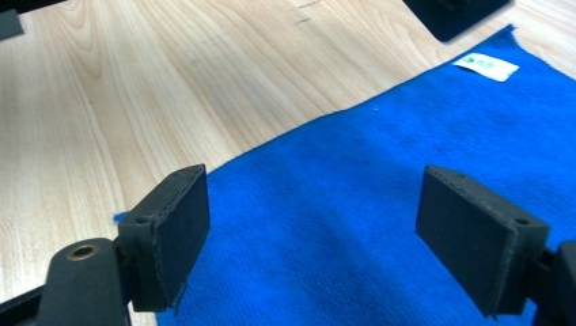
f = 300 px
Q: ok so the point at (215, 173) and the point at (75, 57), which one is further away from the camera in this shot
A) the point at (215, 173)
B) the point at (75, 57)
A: B
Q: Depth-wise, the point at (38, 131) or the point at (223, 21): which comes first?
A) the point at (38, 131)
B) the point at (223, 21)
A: A
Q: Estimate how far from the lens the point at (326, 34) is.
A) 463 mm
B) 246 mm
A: B
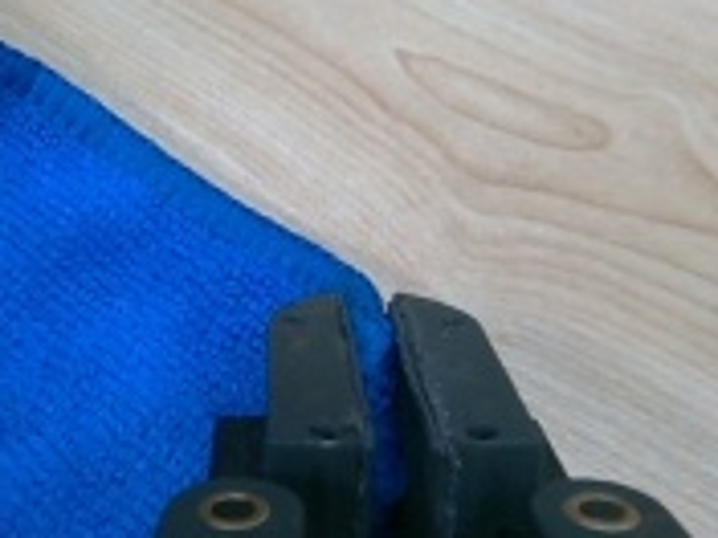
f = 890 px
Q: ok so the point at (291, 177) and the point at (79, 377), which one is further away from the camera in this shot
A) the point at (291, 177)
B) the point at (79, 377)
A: A
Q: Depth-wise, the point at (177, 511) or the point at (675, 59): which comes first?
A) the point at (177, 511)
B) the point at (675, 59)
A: A
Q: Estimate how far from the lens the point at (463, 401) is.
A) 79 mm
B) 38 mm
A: A
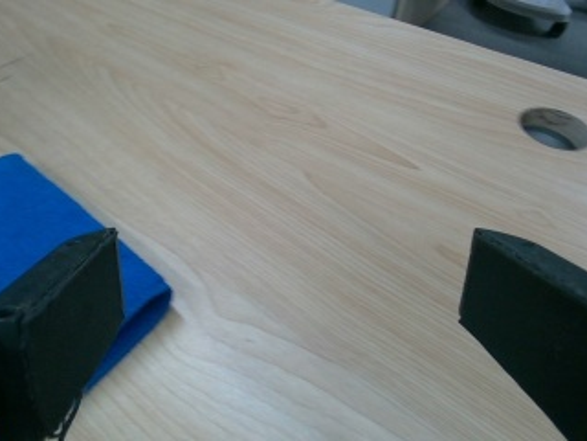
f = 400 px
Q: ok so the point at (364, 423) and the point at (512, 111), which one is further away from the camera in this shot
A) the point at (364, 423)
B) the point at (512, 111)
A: B
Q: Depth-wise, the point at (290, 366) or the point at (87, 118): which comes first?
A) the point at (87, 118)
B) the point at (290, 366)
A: B
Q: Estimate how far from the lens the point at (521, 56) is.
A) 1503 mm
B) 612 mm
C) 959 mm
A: A
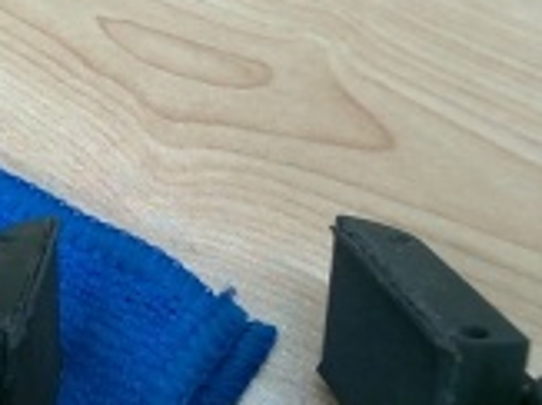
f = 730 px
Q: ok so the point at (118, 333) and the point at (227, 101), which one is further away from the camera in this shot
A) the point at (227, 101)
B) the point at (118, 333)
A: A
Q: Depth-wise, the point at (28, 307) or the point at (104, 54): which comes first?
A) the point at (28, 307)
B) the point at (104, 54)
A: A
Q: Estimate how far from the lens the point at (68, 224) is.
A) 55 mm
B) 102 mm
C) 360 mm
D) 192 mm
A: B
